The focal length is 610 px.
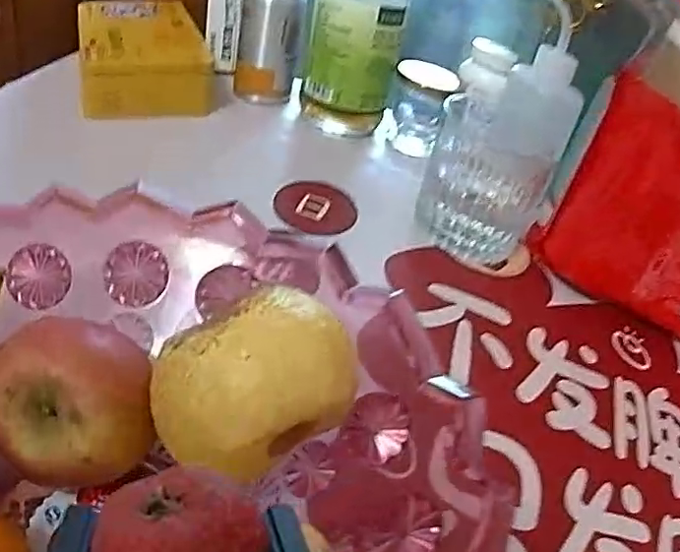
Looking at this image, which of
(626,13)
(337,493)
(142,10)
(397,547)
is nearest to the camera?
(397,547)

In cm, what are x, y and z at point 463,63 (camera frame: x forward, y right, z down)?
(47.5, 10.9, -17.6)

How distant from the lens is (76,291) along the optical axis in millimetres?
240

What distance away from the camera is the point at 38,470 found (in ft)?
0.578

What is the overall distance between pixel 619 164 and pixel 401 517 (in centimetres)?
26.7

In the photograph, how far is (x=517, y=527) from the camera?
9.99 inches

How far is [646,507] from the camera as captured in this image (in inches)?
11.14

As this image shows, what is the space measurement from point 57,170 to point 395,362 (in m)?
0.272

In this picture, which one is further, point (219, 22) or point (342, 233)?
point (219, 22)

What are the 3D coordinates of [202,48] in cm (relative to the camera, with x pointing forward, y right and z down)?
(45.5, -10.1, -18.6)

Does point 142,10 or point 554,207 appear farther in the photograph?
point 142,10

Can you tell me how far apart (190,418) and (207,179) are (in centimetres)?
24.4

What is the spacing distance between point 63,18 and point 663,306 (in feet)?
5.355

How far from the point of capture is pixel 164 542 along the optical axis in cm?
8.7

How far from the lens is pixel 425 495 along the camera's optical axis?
7.66 inches

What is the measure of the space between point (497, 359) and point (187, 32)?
1.189ft

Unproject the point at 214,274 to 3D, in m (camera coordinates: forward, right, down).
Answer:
(0.252, -0.053, -0.001)

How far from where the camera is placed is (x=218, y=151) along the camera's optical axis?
0.426 meters

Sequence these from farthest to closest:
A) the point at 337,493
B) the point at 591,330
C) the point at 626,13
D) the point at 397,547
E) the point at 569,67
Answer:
the point at 626,13 > the point at 569,67 > the point at 591,330 > the point at 337,493 > the point at 397,547

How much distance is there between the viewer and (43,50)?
56.32 inches

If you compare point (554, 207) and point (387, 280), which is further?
point (554, 207)

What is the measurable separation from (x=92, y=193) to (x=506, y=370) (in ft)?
0.889

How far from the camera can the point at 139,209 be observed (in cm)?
24.9
